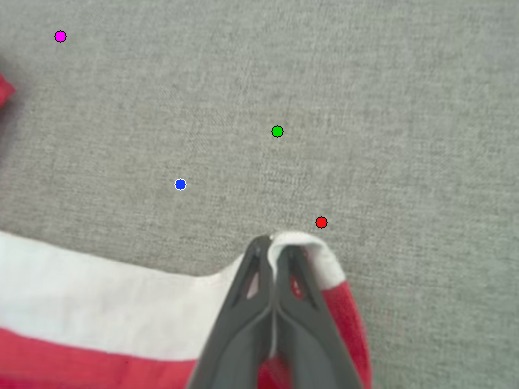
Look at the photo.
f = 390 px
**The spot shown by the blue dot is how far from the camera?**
about 142mm

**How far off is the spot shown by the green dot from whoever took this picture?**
about 140mm

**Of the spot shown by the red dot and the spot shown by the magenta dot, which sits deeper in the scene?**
the spot shown by the magenta dot

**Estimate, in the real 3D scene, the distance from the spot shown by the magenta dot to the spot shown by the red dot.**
about 163mm

